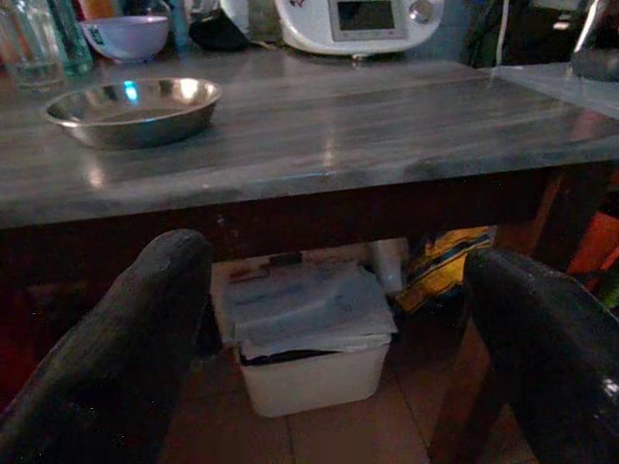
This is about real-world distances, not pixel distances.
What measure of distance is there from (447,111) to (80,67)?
0.56 metres

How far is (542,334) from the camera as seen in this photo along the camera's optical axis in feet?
0.23

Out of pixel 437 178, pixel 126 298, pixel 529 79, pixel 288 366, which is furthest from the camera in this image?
pixel 288 366

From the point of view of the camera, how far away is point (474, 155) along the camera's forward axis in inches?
12.35

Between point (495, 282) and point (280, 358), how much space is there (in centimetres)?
72.7

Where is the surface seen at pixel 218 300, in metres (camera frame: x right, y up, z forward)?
(-0.211, -0.158, 0.892)

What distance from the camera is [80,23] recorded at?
0.65 m

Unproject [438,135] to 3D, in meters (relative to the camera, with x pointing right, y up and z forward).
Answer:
(0.116, 0.086, 0.351)

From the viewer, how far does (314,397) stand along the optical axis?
883mm

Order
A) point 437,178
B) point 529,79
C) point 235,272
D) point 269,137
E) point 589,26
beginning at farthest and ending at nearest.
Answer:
point 235,272 → point 589,26 → point 529,79 → point 269,137 → point 437,178

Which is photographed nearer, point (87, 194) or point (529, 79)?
point (87, 194)

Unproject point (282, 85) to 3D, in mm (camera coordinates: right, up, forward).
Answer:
(-37, 196, 522)

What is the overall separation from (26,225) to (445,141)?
1.091 feet

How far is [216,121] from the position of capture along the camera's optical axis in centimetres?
40.1

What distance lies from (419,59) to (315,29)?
180mm

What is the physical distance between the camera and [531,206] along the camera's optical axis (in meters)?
0.40

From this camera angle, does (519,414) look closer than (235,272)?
Yes

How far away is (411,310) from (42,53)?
2.902 feet

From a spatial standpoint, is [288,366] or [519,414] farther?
[288,366]

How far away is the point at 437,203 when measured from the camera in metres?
0.36

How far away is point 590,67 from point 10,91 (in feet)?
2.62

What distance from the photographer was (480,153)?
1.034 feet

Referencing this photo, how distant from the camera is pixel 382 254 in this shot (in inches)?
36.57
